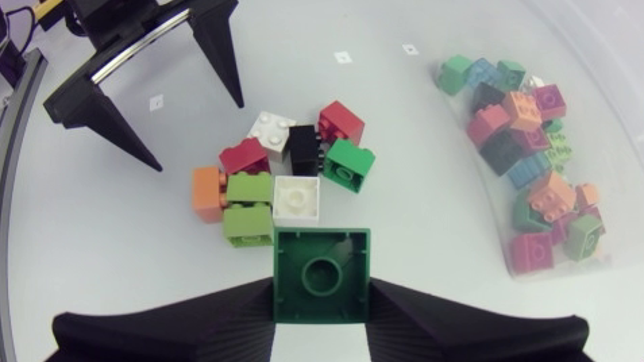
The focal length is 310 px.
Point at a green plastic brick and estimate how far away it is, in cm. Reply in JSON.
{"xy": [320, 254], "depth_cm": 10.5}
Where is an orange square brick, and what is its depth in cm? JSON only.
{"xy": [551, 197], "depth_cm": 16.5}
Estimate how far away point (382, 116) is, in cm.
27.2
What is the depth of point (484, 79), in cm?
21.2
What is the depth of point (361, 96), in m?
0.279
